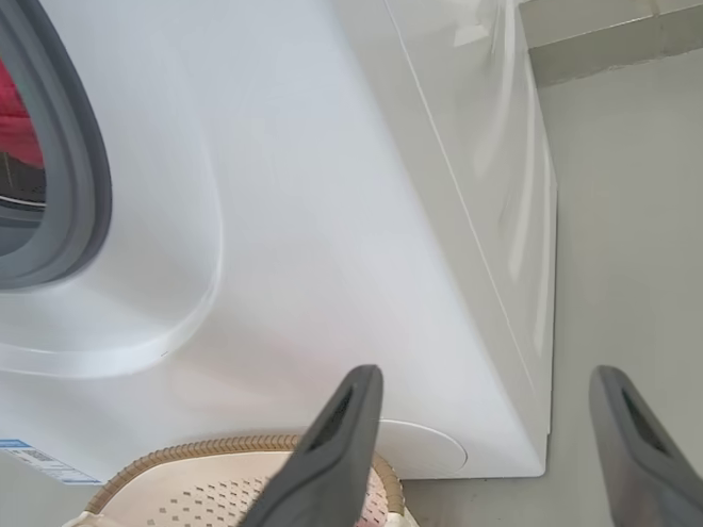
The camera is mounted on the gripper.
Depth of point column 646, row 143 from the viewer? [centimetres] 70.0 cm.
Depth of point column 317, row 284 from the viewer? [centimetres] 29.9 cm.
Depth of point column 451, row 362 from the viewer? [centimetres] 31.9 cm.
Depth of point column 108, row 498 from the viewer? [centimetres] 47.3 cm.
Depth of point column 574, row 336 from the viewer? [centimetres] 51.8 cm.
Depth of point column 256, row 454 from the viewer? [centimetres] 43.2 cm.
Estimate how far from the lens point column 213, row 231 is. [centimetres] 30.2 cm.
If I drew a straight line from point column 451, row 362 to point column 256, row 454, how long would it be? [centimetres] 19.8 cm.
